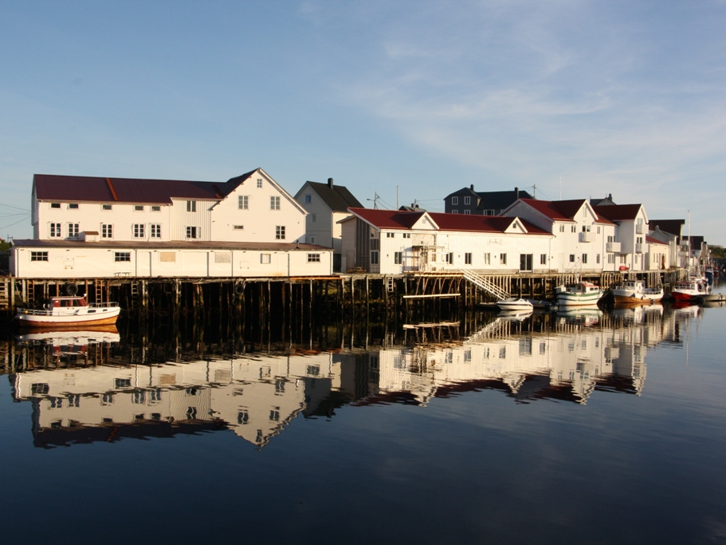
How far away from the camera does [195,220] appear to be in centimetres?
5060

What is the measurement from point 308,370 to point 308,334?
12259 mm

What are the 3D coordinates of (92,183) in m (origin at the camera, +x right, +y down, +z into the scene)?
(-21.79, -7.13, 49.55)

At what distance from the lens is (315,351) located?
32.8m

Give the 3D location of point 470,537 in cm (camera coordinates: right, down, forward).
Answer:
(205, 504, 1180)

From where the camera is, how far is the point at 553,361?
3151 centimetres

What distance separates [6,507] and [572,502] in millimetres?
11886

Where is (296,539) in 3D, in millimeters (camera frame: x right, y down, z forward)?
(-1256, 5007, 11578)

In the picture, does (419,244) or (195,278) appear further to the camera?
(419,244)

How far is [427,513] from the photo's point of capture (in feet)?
41.7

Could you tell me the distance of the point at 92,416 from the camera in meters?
19.1

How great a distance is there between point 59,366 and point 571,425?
2128cm

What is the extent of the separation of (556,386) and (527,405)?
4.02 metres

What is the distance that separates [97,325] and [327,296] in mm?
19097

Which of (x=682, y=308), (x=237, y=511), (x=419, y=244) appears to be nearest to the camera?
(x=237, y=511)

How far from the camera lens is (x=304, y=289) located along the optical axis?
173 ft

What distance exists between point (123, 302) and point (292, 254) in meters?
13.2

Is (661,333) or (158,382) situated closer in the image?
(158,382)

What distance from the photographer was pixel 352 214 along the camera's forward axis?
2246 inches

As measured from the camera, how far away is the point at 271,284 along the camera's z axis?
2026 inches

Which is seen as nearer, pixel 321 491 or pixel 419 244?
pixel 321 491

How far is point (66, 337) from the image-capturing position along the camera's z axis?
1424 inches

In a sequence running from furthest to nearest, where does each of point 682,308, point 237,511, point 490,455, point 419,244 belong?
point 682,308, point 419,244, point 490,455, point 237,511
